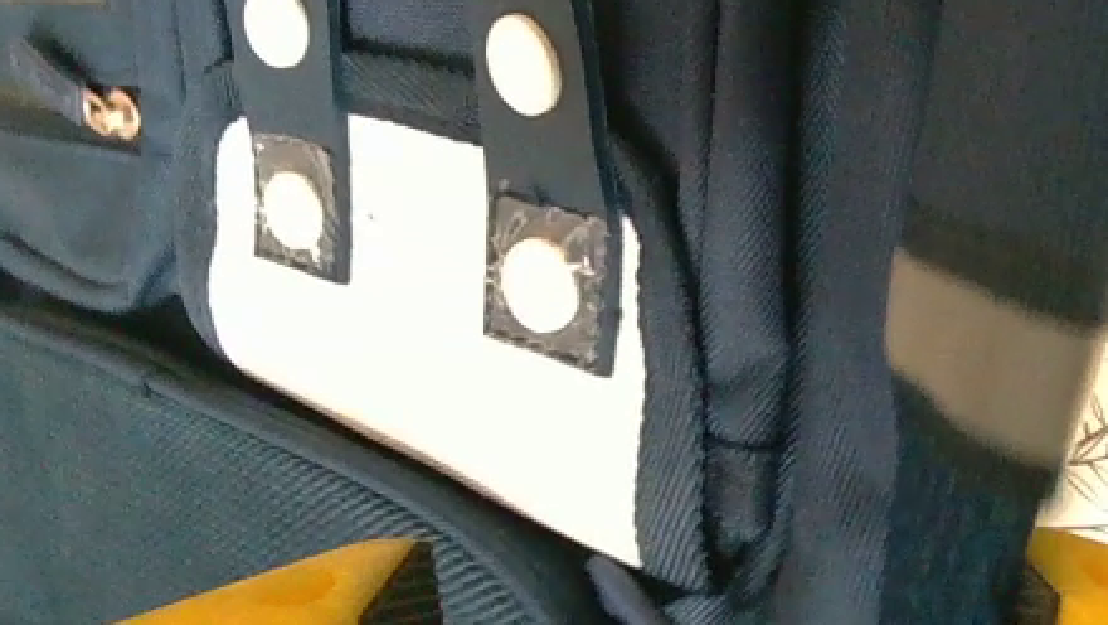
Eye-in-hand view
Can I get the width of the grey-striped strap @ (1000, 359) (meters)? Just about 0.013 meters.
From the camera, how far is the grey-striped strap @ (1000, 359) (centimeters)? That's 8.9 centimeters.
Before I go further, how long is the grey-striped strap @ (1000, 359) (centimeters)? Around 2.0 centimeters, longest side.
